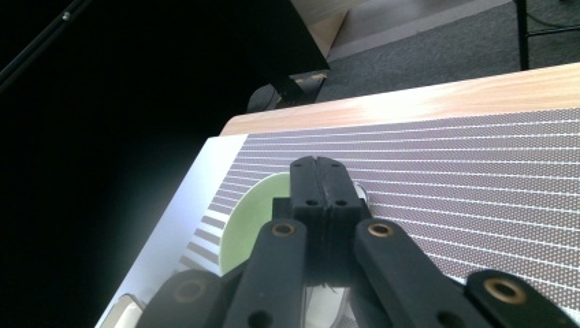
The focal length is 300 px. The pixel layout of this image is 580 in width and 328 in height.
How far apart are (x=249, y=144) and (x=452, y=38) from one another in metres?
1.17

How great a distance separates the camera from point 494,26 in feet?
3.79

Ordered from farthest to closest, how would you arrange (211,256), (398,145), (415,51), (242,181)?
(415,51) > (242,181) > (211,256) > (398,145)

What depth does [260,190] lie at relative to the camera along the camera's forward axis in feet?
1.05

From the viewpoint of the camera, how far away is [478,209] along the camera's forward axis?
0.23m

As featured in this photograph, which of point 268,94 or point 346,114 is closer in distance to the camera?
point 346,114

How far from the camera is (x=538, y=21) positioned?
102.4 cm

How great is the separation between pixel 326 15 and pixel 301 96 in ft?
1.47

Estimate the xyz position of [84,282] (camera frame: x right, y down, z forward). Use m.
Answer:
(-0.753, 0.440, 1.082)

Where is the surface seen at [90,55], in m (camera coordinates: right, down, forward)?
(-0.746, -0.404, 1.109)

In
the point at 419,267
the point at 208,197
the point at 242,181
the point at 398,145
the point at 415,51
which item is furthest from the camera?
the point at 415,51

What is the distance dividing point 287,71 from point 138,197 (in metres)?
0.95

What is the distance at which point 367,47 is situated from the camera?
160.5 centimetres

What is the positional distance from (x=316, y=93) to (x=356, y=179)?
1.37m

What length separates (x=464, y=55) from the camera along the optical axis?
3.819ft

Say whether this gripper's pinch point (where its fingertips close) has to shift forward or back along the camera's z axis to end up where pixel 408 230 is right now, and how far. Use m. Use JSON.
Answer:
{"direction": "forward", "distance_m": 0.148}

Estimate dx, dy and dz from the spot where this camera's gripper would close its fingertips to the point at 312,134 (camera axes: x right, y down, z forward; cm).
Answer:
(2.4, -4.6, 30.6)

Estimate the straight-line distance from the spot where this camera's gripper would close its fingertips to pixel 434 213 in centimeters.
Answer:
18.7

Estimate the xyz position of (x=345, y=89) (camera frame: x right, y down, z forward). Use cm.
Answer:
(28.7, -37.5, 152.2)

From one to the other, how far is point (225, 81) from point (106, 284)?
1.04 meters

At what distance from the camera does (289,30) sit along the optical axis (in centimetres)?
138.2

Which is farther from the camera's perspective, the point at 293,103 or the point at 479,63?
the point at 293,103

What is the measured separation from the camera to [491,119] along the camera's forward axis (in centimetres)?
26.7

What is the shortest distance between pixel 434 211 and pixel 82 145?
4.020 feet

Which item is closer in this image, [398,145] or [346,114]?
[398,145]

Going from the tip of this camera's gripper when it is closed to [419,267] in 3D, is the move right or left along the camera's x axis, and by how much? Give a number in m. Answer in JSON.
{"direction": "right", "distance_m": 0.017}

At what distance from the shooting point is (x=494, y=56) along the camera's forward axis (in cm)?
107.4
